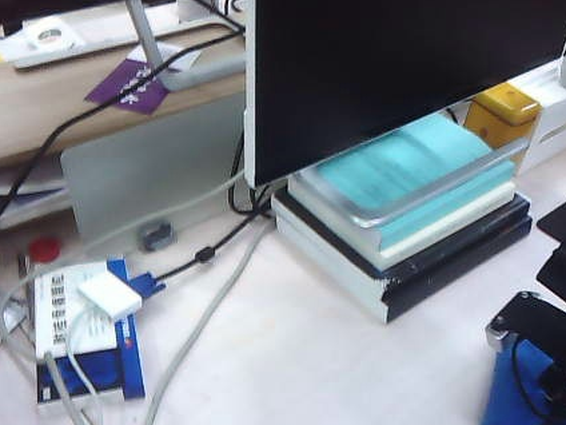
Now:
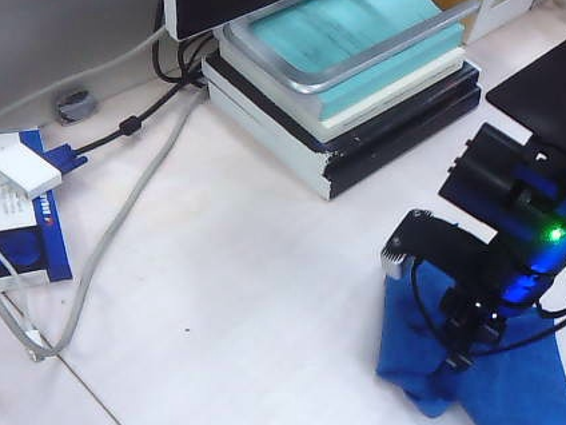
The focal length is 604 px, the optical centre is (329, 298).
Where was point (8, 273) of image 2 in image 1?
[88, 392]
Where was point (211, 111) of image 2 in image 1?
[278, 240]
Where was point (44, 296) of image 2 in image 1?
[118, 414]
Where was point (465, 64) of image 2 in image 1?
[516, 196]
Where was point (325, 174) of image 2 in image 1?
[382, 299]
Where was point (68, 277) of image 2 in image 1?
[141, 395]
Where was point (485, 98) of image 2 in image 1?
[536, 226]
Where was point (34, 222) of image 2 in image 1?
[114, 344]
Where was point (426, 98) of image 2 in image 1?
[479, 228]
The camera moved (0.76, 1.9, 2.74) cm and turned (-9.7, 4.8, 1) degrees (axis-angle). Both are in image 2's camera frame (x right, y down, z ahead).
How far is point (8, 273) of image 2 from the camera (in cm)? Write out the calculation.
Match in image 1: (88, 392)
Lens distortion: small
With the camera's turn undone = (88, 392) rotated by (9.7, -4.8, -1) degrees = (31, 295)
Parallax in x = 31 - 8 = 23 px
Pixels from centre = 31 - 329 = -298 px
Depth = (focal length * move right - pixels from centre * move ahead) / parallax = (604 * 0.76 - (-298) * 2.74) / 23 = (459.04 - (-816.52)) / 23 = 1275.56 / 23 = 55.5 cm
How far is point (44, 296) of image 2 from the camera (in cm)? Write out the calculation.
Match in image 1: (118, 414)
Lens distortion: small
With the camera's turn undone = (118, 414) rotated by (9.7, -4.8, -1) degrees = (65, 317)
Parallax in x = 65 - 44 = 21 px
Pixels from centre = 65 - 329 = -264 px
Depth = (focal length * move right - pixels from centre * move ahead) / parallax = (604 * 0.76 - (-264) * 2.74) / 21 = (459.04 - (-723.36)) / 21 = 1182.4 / 21 = 56.3 cm
